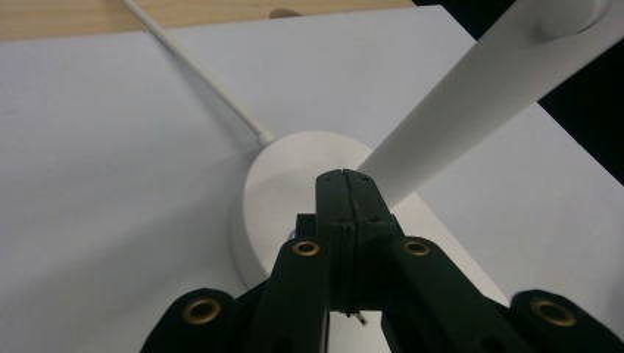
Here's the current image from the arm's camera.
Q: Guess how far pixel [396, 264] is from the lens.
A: 68 mm.
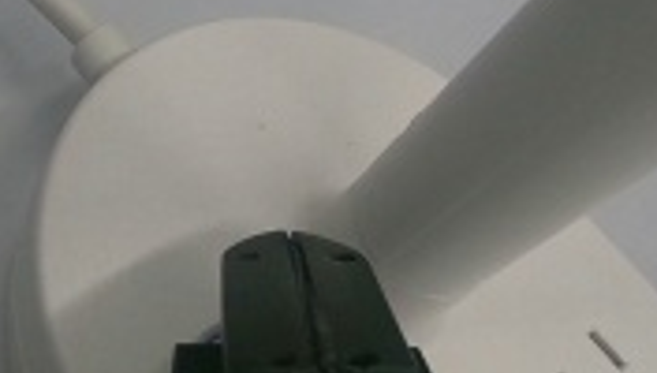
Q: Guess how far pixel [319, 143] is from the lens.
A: 135 mm.
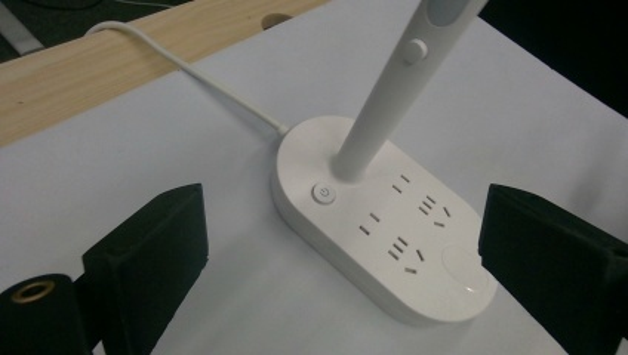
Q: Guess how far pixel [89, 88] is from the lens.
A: 274 mm.
